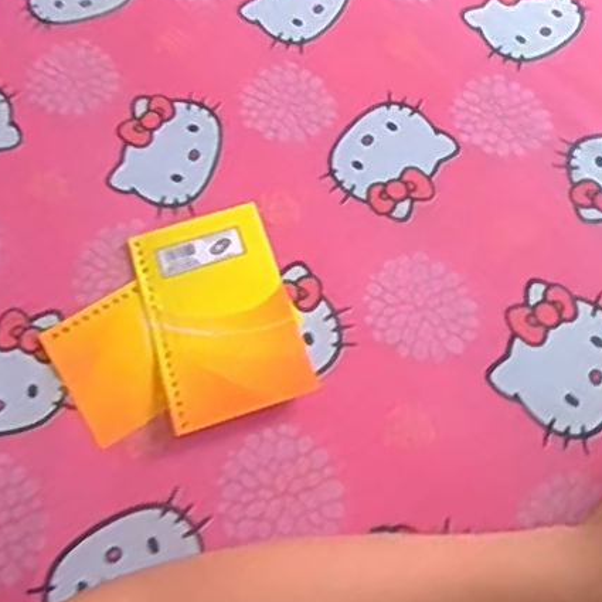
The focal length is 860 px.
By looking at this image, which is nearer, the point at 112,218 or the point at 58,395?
the point at 58,395

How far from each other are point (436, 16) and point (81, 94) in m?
0.259

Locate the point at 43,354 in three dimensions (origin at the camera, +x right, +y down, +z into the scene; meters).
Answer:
(-0.147, 0.029, 0.499)

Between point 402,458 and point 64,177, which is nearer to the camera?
point 402,458

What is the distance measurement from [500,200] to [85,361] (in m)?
0.268

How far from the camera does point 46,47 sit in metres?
0.597

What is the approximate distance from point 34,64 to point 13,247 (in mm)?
145

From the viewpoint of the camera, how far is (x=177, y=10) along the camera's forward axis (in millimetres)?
612

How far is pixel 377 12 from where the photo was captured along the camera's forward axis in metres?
0.602

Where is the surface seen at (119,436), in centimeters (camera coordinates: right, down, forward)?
(-9.7, 7.1, 47.4)

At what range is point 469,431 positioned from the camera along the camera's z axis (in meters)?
0.472

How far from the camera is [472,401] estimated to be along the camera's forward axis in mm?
478

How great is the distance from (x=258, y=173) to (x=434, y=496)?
8.79 inches

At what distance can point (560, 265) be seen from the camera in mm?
510

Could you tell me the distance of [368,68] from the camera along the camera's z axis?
0.578 m

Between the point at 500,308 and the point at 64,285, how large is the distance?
0.258 metres

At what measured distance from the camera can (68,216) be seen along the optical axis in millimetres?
536

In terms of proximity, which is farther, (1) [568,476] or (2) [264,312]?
(2) [264,312]

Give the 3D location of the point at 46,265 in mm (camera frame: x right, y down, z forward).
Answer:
(-154, -22, 521)

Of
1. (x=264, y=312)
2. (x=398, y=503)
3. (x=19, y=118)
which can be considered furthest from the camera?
(x=19, y=118)

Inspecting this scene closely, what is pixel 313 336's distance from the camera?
49.7 centimetres

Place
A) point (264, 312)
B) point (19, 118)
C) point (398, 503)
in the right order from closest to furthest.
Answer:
point (398, 503)
point (264, 312)
point (19, 118)

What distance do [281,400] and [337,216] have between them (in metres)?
0.123
